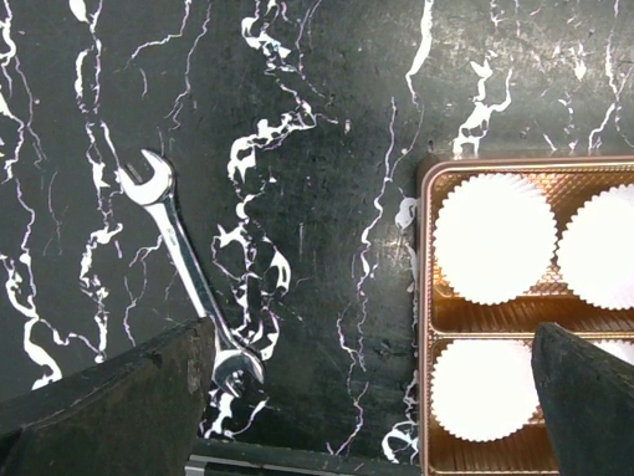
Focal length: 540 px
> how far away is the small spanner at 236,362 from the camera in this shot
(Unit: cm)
Roughly 37.2 cm
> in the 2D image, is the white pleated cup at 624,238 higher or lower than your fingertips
Higher
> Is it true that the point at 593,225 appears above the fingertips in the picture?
Yes
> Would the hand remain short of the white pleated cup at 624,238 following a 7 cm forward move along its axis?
Yes
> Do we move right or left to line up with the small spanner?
Left
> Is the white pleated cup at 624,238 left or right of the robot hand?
Right
